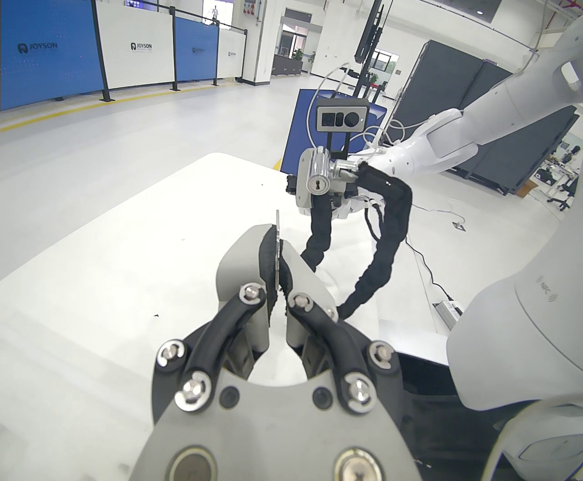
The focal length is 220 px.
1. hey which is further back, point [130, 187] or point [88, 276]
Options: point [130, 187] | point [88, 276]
point [130, 187]
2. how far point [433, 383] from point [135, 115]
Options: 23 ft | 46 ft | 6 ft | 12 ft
12 ft
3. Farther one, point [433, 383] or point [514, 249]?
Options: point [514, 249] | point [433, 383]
point [514, 249]
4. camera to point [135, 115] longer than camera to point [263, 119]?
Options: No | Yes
No
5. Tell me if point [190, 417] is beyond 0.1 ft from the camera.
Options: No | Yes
Yes
